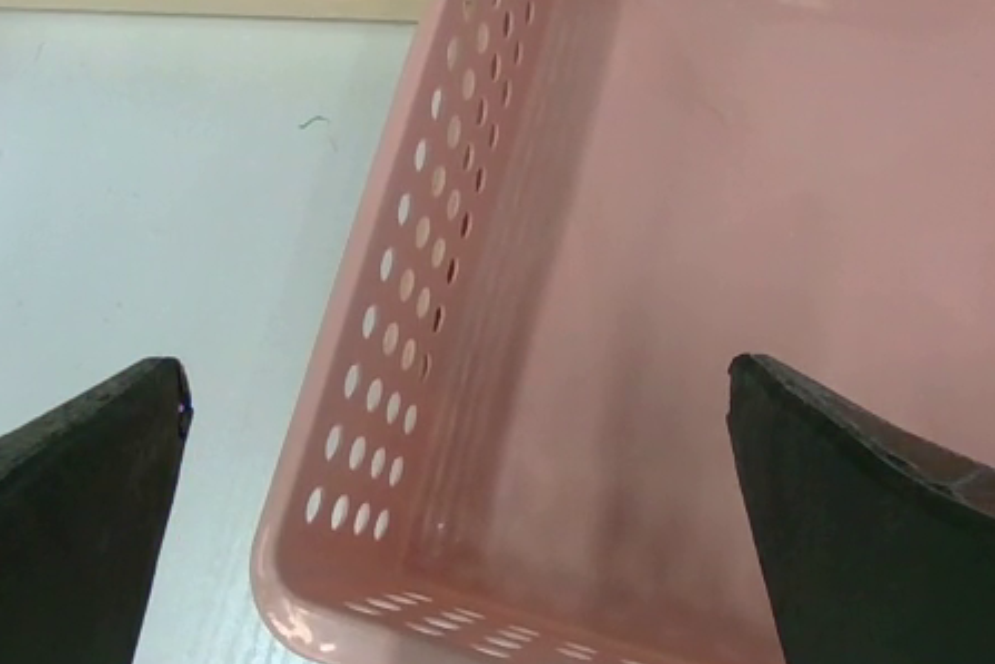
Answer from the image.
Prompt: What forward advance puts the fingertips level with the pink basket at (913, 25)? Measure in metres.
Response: 0.168m

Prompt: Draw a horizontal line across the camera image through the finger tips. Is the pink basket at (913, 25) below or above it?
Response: above

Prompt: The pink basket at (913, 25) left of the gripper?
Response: no

